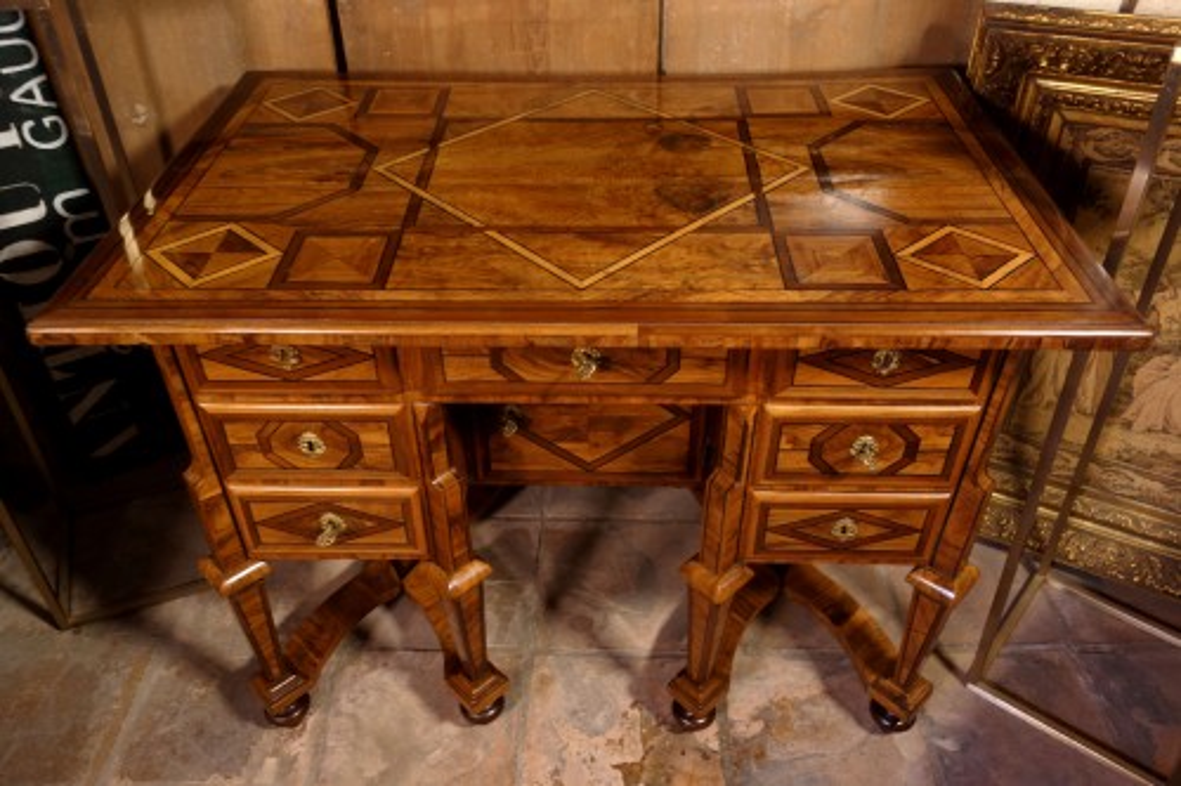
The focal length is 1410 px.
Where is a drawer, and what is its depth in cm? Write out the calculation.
Location: (586, 369)
Endpoints: (426, 369), (745, 369)
Span in the image = 745 - 426 = 319 px
Real span: about 34.5 cm
Distance from the camera = focal length * real span / span in the image = 1410 * 34.5 / 319 = 152.5 cm
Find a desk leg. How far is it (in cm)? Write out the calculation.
Location: (719, 581)
Endpoints: (700, 728), (742, 407)
Span in the image = sqrt((742 - 700)^2 + (728 - 407)^2) = 324 px
Real span: about 40.4 cm
Distance from the camera = focal length * real span / span in the image = 1410 * 40.4 / 324 = 175.8 cm
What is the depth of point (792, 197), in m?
1.621
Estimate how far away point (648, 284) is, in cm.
147.5
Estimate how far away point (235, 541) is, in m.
1.677
